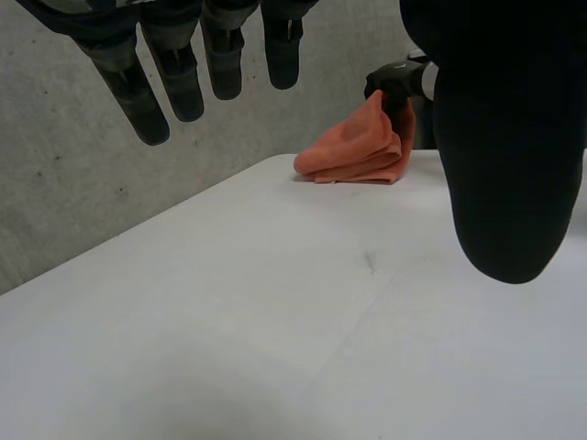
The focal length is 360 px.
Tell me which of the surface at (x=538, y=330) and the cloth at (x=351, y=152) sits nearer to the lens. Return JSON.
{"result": "surface at (x=538, y=330)"}
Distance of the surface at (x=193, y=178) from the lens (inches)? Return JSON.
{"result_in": 32.0}
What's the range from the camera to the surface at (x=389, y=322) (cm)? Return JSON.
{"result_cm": 32.4}
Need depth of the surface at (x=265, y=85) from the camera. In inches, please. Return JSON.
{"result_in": 37.5}
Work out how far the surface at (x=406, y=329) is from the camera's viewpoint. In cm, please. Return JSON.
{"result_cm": 31.1}
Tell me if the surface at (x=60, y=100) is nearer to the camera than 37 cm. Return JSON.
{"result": false}
